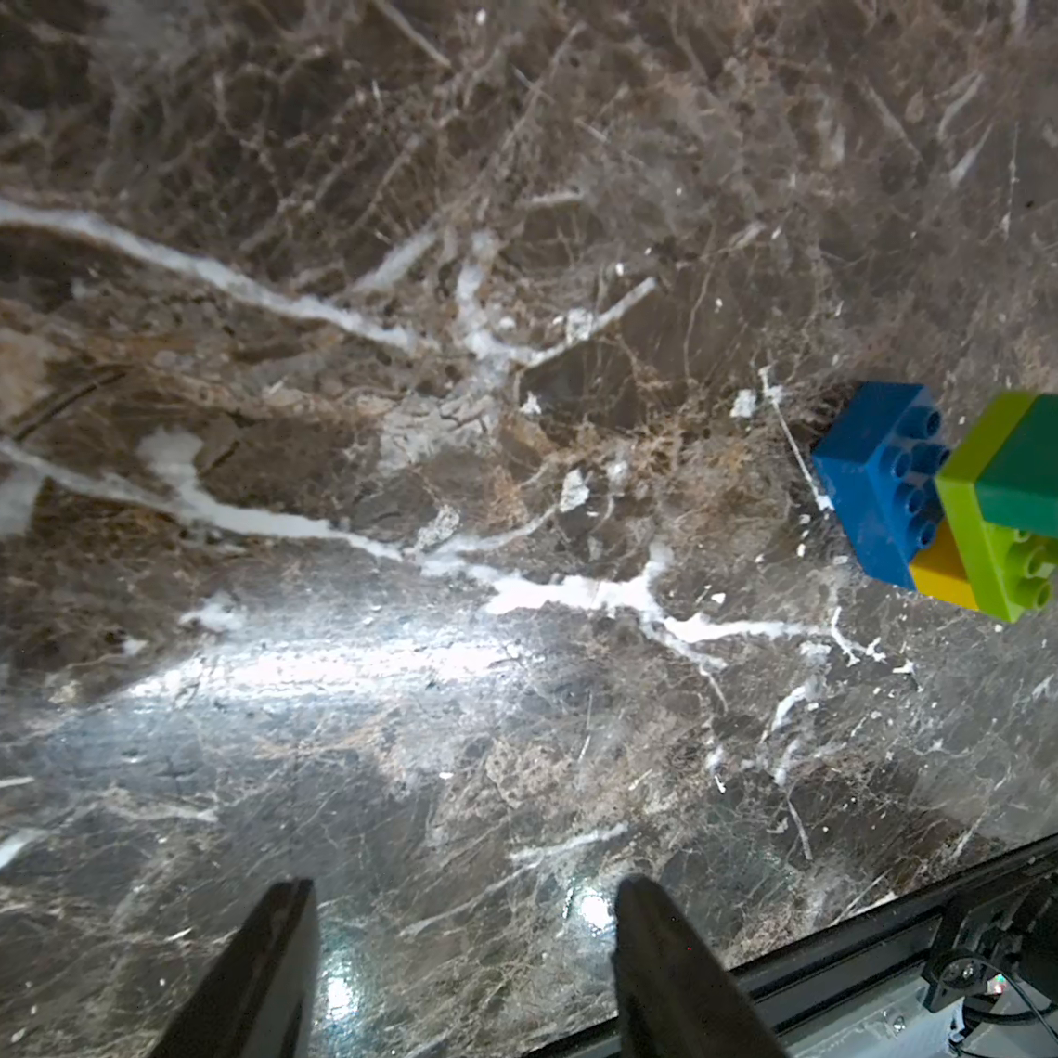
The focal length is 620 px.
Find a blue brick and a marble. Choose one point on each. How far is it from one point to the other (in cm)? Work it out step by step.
Blue brick: pixel (882, 454), depth: about 19.2 cm
Marble: pixel (213, 396), depth: about 12.2 cm
Offset across the image: about 17.8 cm
Depth offset = 19.2 - 12.2 = 7.0 cm
Distance = sqrt(offset across the image^2 + depth offset^2) = sqrt(17.8^2 + 7.0^2) = 19.1 cm
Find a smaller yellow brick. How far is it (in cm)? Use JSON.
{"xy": [937, 570], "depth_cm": 20.2}
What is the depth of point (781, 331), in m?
0.18
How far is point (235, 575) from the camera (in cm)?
13.3
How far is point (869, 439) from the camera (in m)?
0.19
